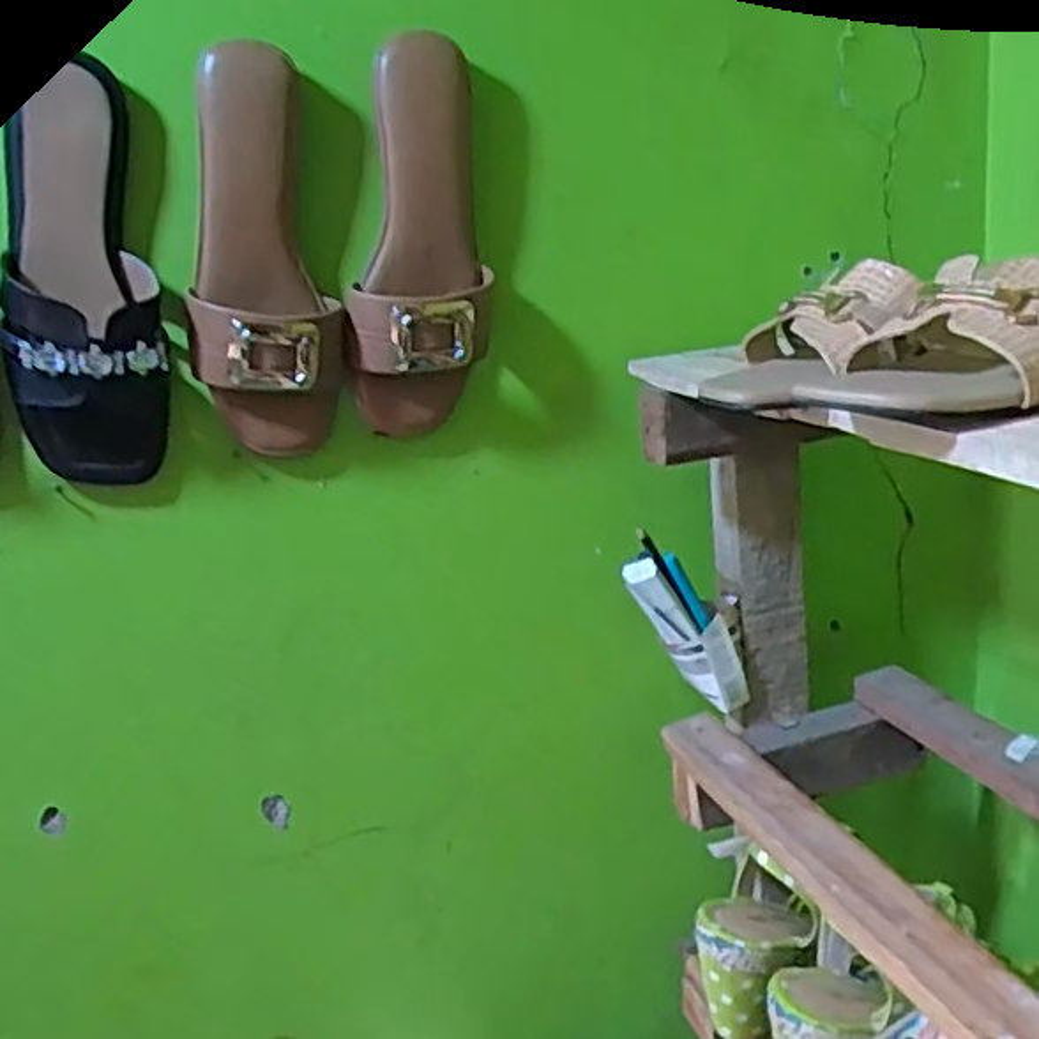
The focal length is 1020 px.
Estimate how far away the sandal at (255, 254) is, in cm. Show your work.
Edges: (263, 42), (263, 456)
True span ≈ 26.1 cm
Span in the image = 456 - 42 = 414 px
Depth = focal length × true span / span in the image = 1020 × 26.1 / 414 = 64.3 cm
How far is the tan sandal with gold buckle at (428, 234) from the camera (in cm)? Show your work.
Edges: (446, 35), (402, 438)
True span ≈ 26.3 cm
Span in the image = √((446 - 402)² + (438 - 35)²) = 405 px
Depth = focal length × true span / span in the image = 1020 × 26.3 / 405 = 66.2 cm
